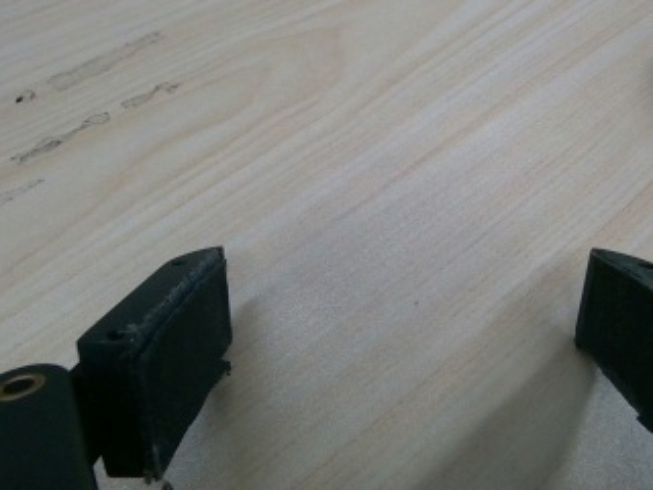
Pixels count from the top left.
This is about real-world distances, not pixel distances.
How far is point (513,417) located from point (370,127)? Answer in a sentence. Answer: The segment joining point (513,417) and point (370,127) has a length of 8.8 cm.
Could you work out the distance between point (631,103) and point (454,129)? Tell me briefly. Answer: The 3D distance between point (631,103) and point (454,129) comes to 5.9 cm.
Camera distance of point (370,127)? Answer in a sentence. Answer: From the viewpoint of this photo, point (370,127) is 13.4 cm away.
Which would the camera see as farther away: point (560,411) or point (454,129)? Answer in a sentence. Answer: Between point (560,411) and point (454,129), the greater distance from the camera belongs to point (454,129).
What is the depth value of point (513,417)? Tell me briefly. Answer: The camera sees point (513,417) at a depth of 9.2 cm.
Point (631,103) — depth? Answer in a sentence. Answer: Relative to the camera, point (631,103) sits at a depth of 13.2 cm.
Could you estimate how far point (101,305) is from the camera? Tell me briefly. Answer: The camera is separated from point (101,305) by 11.3 cm.
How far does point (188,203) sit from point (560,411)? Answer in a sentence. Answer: In the real scene, point (560,411) and point (188,203) are separated by 10.6 cm, point to point.
